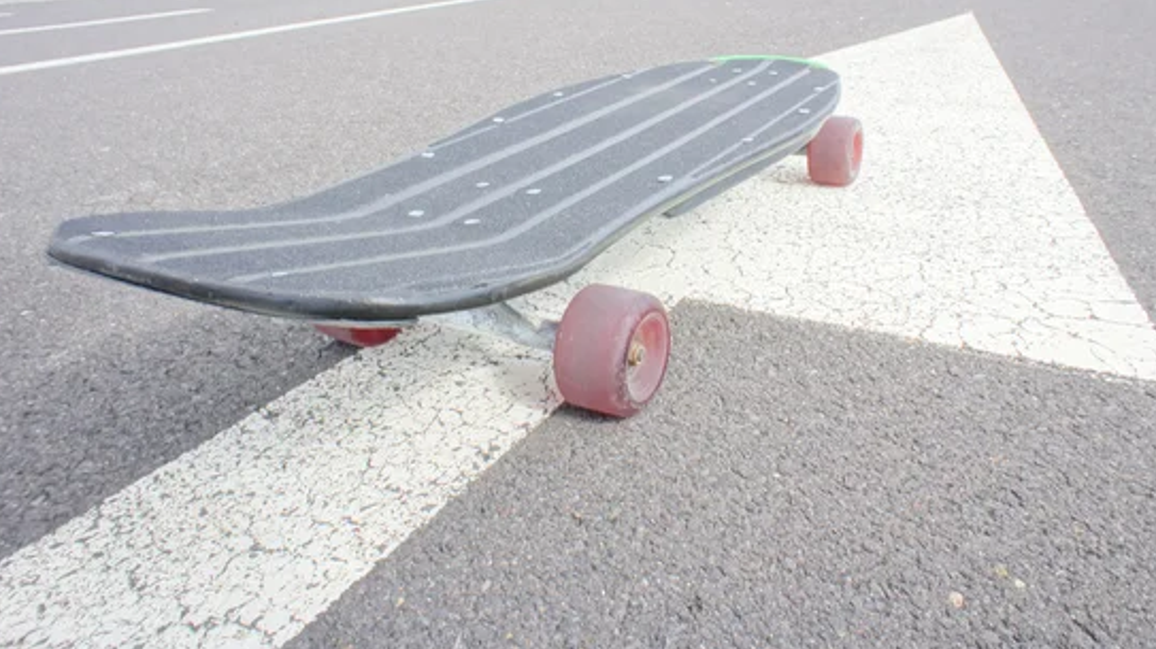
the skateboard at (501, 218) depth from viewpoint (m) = 0.671
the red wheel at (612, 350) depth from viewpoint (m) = 0.602
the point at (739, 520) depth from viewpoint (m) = 0.562
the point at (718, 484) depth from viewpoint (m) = 0.584
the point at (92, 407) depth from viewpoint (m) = 0.654
